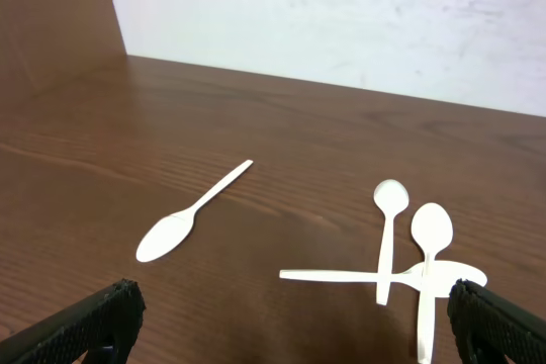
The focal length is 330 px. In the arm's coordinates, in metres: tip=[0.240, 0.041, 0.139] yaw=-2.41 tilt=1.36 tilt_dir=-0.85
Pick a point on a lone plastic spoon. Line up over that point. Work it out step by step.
Lone plastic spoon: pixel (170, 235)
Going straight down, the gripper lands: below the picture
Offset right in the picture ~ -0.105 m
Offset up in the picture ~ 0.155 m
Picture right, in the arm's axes = (cos(yaw), sin(yaw)) = (cos(-2.41), sin(-2.41)) = (-0.744, -0.668)
Picture up, in the arm's axes = (-sin(yaw), cos(yaw)) = (0.668, -0.744)
Move = offset right * picture right + offset up * picture up = -0.105 * (-0.744, -0.668) + 0.155 * (0.668, -0.744) = (0.182, -0.045) m
New position = tip + move = (0.240, 0.041) + (0.182, -0.045) = (0.422, -0.004) m
Length of the move = sqrt(0.182**2 + (-0.045)**2) = 0.187 m
Lined up before the move (within 0.02 m)? 0.187 >= 0.02, so no
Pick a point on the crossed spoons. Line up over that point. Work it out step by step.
Crossed spoons: pixel (432, 230)
Going straight down, the gripper lands: below the picture
Offset right in the picture ~ 0.143 m
Offset up in the picture ~ 0.166 m
Picture right, in the arm's axes = (cos(yaw), sin(yaw)) = (cos(-2.41), sin(-2.41)) = (-0.744, -0.668)
Picture up, in the arm's axes = (-sin(yaw), cos(yaw)) = (0.668, -0.744)
Move = offset right * picture right + offset up * picture up = 0.143 * (-0.744, -0.668) + 0.166 * (0.668, -0.744) = (0.004, -0.219) m
New position = tip + move = (0.240, 0.041) + (0.004, -0.219) = (0.244, -0.178) m
Length of the move = sqrt(0.004**2 + (-0.219)**2) = 0.219 m
Lined up before the move (within 0.02 m)? 0.219 >= 0.02, so no
